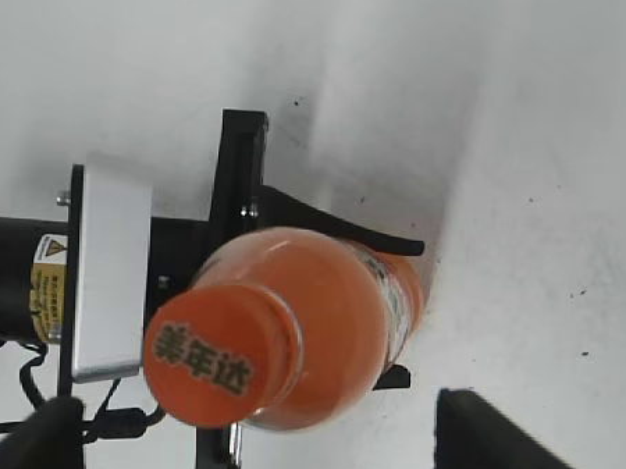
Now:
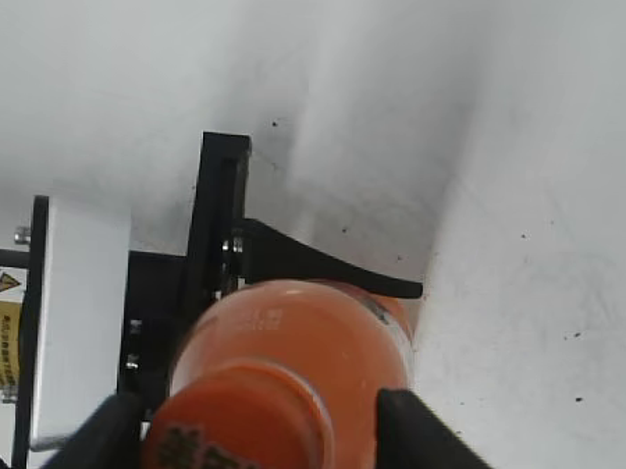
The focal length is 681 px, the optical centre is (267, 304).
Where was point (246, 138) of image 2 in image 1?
[262, 114]
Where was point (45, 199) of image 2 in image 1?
[81, 167]
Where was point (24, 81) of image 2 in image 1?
[71, 73]
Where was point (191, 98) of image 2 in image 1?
[219, 82]
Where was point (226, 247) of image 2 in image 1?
[244, 212]
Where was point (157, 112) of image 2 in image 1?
[189, 96]
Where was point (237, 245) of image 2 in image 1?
[253, 210]
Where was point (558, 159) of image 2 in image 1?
[562, 126]
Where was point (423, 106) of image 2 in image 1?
[433, 81]
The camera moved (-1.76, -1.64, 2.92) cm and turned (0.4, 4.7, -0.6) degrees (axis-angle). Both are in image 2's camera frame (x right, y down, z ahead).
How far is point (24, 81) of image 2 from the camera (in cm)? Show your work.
In image 1: (71, 73)
Lens distortion: small
Without the rotation = (71, 73) rotated by (-0.4, -4.7, 0.6) degrees = (12, 70)
Parallax in x = 12 - 24 = -12 px
Pixels from centre = 12 - 267 = -255 px
Depth = (focal length * move right - pixels from centre * move ahead) / parallax = (681 * (-1.76) - (-255) * 2.92) / (-12) = (-1198.56 - (-744.6)) / (-12) = -453.96 / (-12) = 37.8 cm
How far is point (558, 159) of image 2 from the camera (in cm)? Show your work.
In image 1: (562, 126)
Lens distortion: small
Without the rotation = (562, 126) rotated by (-0.4, -4.7, 0.6) degrees = (499, 139)
Parallax in x = 499 - 558 = -59 px
Pixels from centre = 499 - 267 = 232 px
Depth = (focal length * move right - pixels from centre * move ahead) / parallax = (681 * (-1.76) - 232 * 2.92) / (-59) = (-1198.56 - 677.44) / (-59) = -1876 / (-59) = 31.8 cm
